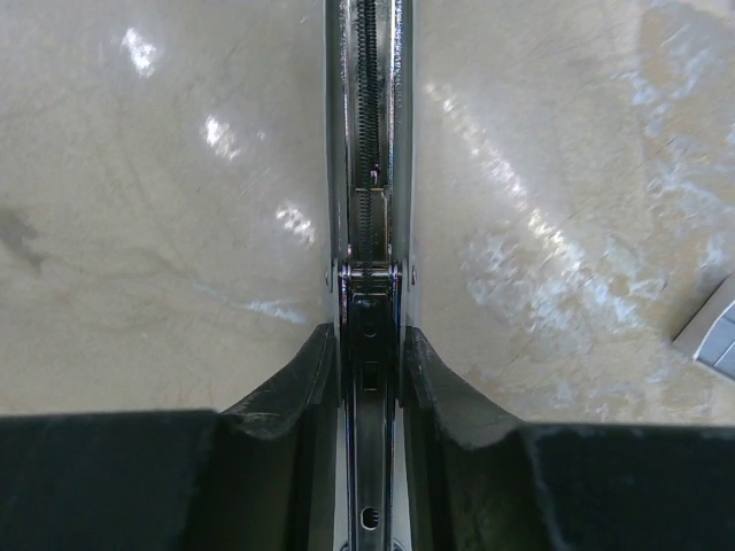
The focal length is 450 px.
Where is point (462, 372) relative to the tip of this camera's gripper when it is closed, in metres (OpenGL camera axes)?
(0.033, -0.015, -0.017)

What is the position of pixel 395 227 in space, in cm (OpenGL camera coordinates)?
(0.6, 1.6, -13.2)

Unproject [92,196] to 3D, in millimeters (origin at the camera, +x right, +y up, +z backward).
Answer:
(-93, 28, -146)

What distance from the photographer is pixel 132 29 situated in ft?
0.43

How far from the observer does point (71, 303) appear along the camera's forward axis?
0.16 m

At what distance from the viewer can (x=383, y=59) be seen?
120mm

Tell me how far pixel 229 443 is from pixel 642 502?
0.03 meters

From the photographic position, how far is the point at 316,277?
154 mm

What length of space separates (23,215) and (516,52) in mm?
165

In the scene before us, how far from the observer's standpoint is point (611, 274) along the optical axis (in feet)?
0.51

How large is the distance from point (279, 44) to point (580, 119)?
9.4cm

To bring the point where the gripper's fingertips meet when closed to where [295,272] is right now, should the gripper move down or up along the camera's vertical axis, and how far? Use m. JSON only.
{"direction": "up", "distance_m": 0.021}

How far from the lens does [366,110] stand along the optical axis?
0.12 metres

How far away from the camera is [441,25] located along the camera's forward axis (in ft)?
0.43

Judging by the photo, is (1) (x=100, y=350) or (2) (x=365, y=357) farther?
(1) (x=100, y=350)

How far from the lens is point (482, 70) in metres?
0.13

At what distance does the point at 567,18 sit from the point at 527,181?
0.155ft

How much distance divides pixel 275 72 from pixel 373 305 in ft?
0.25

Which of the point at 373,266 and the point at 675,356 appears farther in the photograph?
the point at 675,356

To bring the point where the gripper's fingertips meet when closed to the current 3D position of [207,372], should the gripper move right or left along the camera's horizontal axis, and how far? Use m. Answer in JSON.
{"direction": "left", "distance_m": 0.061}

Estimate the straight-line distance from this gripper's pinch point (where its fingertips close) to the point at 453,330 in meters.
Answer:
0.03

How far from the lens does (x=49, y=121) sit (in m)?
0.14

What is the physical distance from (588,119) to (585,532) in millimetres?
138

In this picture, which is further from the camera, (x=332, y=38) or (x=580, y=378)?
(x=580, y=378)

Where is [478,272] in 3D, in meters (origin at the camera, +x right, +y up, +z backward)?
(0.035, 0.003, -0.154)
